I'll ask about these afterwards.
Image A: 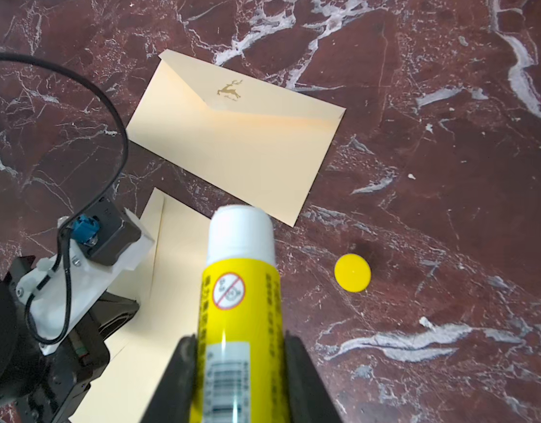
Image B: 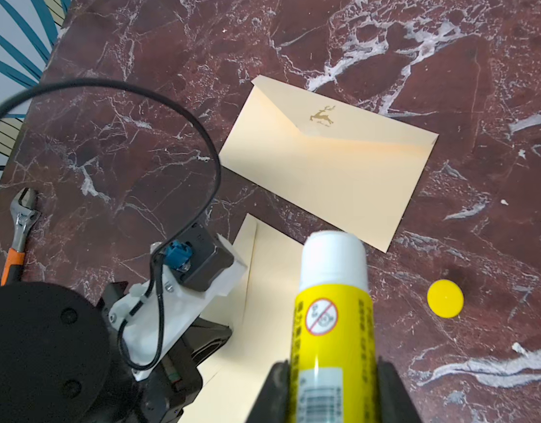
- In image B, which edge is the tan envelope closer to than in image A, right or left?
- Right
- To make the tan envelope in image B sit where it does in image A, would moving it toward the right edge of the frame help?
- No
